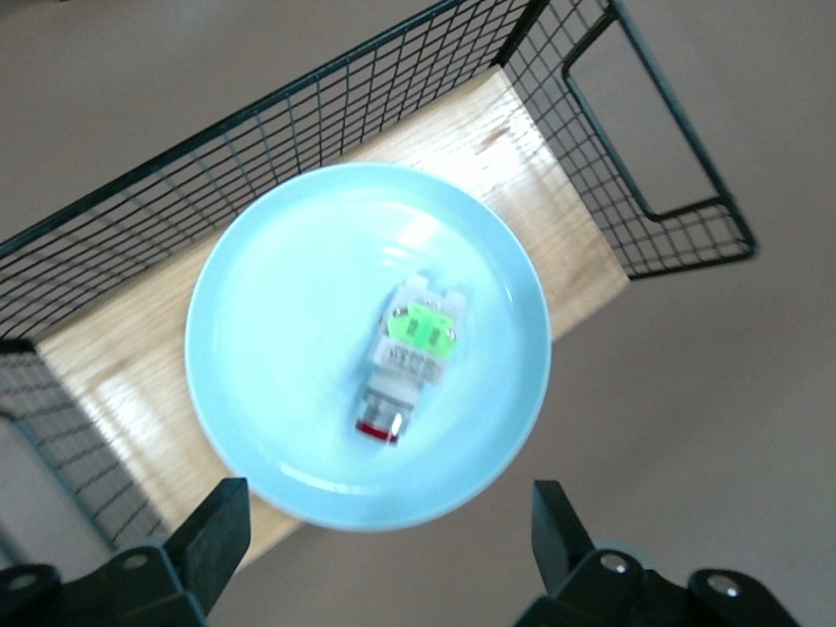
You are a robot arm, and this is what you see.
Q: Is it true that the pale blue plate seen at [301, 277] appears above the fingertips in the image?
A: Yes.
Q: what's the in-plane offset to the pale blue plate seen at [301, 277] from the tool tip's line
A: The offset is 5.3 centimeters to the left and 7.5 centimeters up.
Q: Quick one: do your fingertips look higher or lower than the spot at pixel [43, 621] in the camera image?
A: The fingertips are higher in the camera image.
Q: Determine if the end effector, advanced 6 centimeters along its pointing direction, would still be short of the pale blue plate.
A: yes
